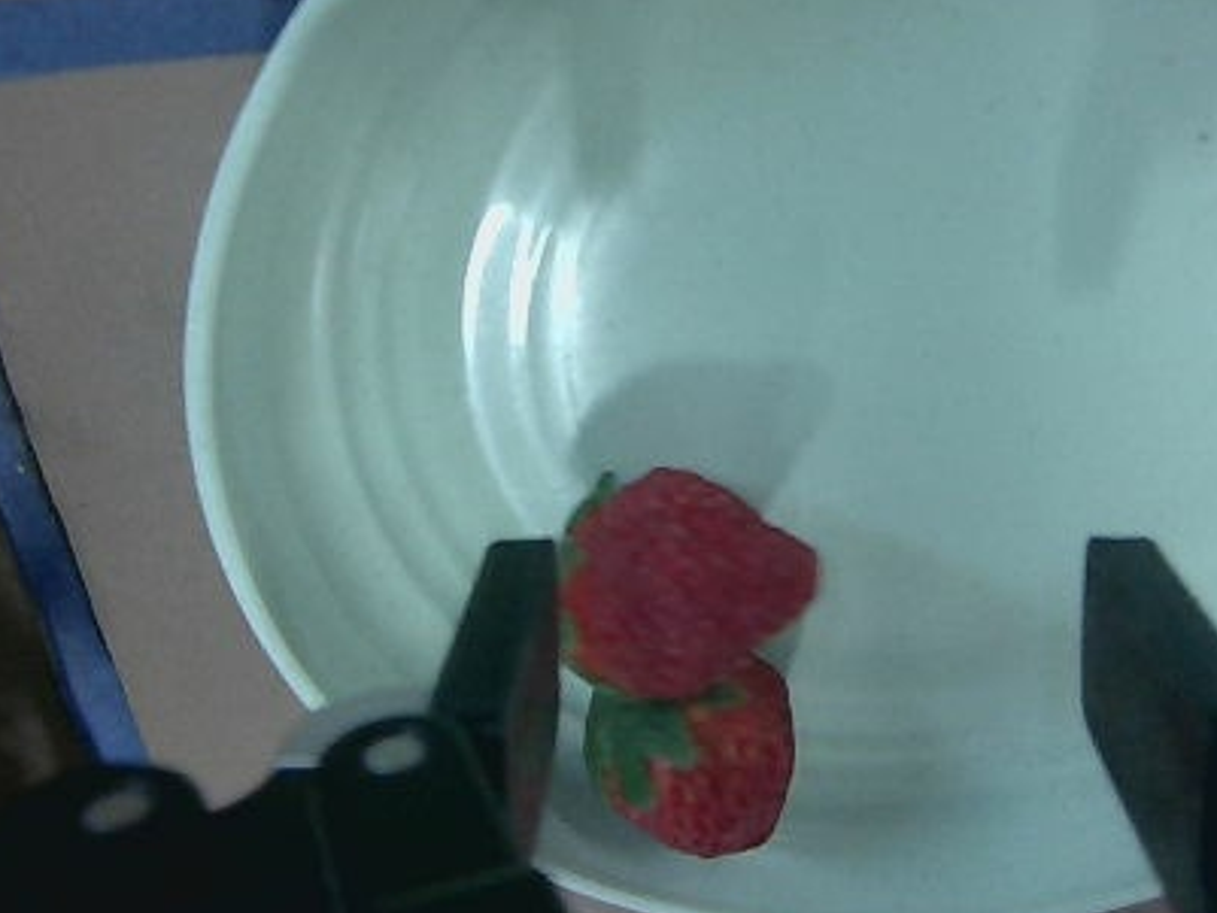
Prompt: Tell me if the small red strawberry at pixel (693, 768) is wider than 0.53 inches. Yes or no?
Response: Yes

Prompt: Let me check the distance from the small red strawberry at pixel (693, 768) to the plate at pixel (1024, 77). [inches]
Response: 4.2 inches

